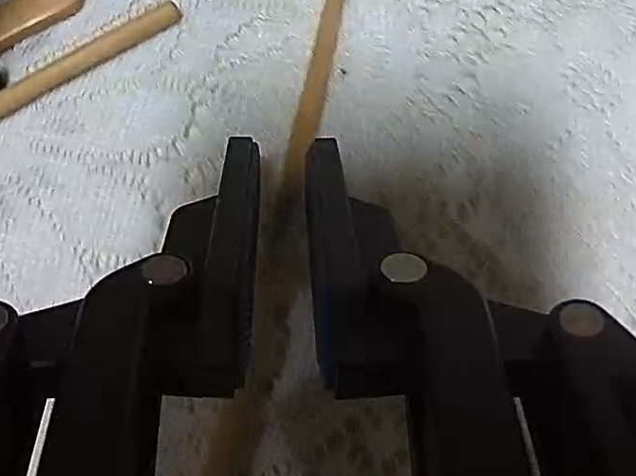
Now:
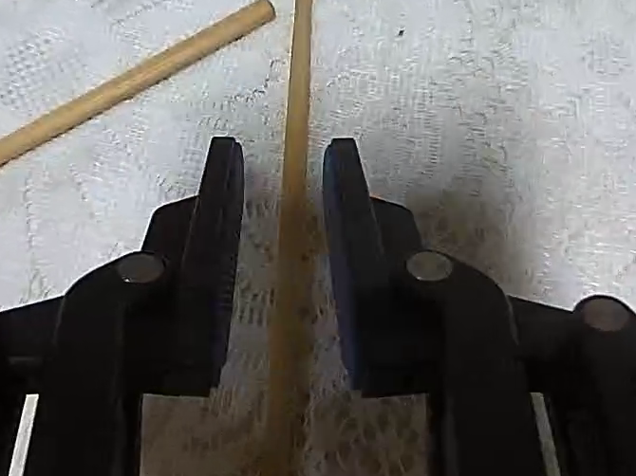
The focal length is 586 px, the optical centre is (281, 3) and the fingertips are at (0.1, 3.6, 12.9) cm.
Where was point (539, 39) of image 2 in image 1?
[511, 65]
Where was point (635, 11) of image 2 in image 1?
[626, 29]
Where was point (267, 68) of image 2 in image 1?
[188, 113]
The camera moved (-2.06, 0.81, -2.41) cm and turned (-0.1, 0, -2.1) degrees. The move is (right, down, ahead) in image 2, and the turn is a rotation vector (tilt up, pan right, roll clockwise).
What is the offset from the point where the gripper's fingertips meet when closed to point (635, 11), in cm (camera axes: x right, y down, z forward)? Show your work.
In image 1: (626, 29)
Lens distortion: too large to triangulate
Estimated depth: about 16.8 cm
Right of the camera: about 11.7 cm
Down from the camera: about 0.3 cm
Offset = (right, down, depth) - fingertips = (11.7, 0.3, 16.8) - (0.1, 3.6, 12.9) = (11.6, -3.3, 3.9) cm
Between the fingers? no
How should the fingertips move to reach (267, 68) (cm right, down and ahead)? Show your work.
In image 1: (188, 113)
Lens distortion: small
With the camera's turn undone = (188, 113) rotated by (0.1, 0, 2.1) degrees = (184, 108)
Shift in x = 184 - 267 = -83 px
Pixels from centre = 184 - 281 = -97 px
Depth = (focal length * move right - pixels from centre * move ahead) / shift = (586 * (-2.06) - (-97) * (-2.41)) / (-83) = (-1207.16 - 233.77) / (-83) = -1440.93 / (-83) = 17.4 cm
Right of the camera = (x - centre x) * depth / focal length = (267 - 281) * 17.4 / 586 = -0.4 cm
Down from the camera = (y - centre y) * depth / focal length = (68 - 3) * 17.4 / 586 = 1.9 cm
Offset = (right, down, depth) - fingertips = (-0.4, 1.9, 17.4) - (0.1, 3.6, 12.9) = (-0.5, -1.7, 4.5) cm
Between the fingers? no
